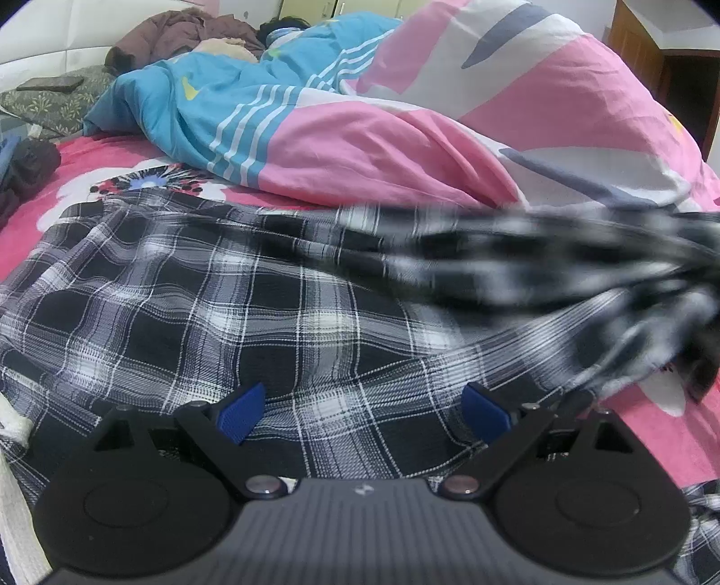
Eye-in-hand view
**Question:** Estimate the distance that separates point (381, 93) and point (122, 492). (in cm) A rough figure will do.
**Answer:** about 53 cm

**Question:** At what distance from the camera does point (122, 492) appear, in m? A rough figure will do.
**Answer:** about 0.05 m

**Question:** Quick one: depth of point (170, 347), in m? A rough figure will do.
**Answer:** about 0.14 m

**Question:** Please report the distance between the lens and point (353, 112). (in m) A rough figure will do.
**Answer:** about 0.30 m

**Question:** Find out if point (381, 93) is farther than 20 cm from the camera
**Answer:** yes

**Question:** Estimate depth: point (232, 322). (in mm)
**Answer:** about 165 mm

